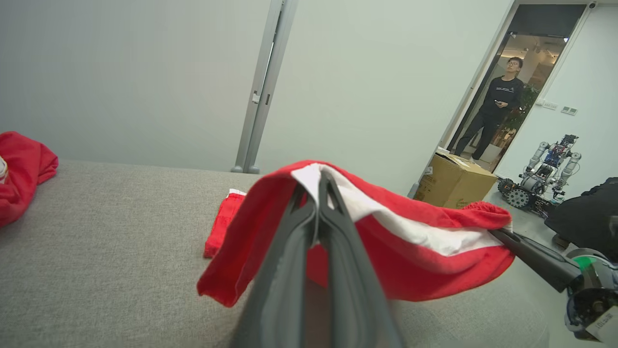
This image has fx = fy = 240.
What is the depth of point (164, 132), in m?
0.622
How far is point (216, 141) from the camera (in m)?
0.708
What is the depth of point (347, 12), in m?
0.684
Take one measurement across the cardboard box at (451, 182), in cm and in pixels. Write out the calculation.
Physical size ≈ 33.6 cm
Endpoints: (425, 173), (485, 195)
Size in pixels = √((485 − 425)² + (195 − 173)²) = 64 px
